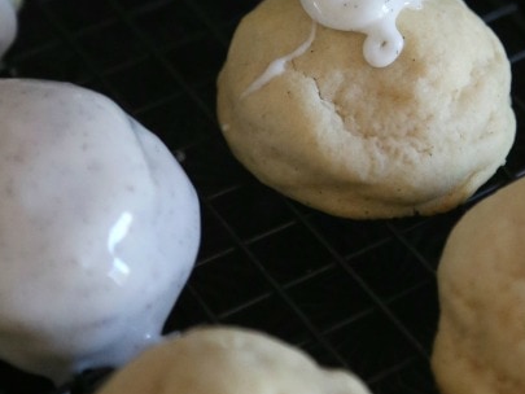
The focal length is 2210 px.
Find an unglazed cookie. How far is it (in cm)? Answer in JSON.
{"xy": [368, 106], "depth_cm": 37.0}
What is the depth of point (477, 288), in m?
0.343
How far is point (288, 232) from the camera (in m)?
0.378
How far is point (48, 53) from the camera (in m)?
0.404
